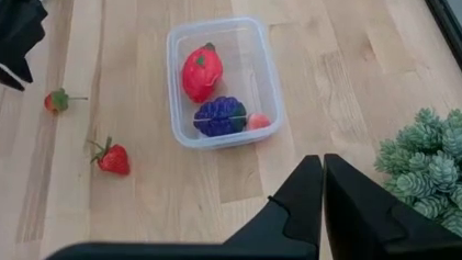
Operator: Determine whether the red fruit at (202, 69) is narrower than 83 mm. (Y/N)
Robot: Y
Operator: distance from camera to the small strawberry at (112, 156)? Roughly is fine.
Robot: 387 mm
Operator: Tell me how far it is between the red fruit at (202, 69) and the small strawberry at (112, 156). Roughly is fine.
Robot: 139 mm
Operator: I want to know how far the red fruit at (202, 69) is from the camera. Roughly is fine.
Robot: 424 mm
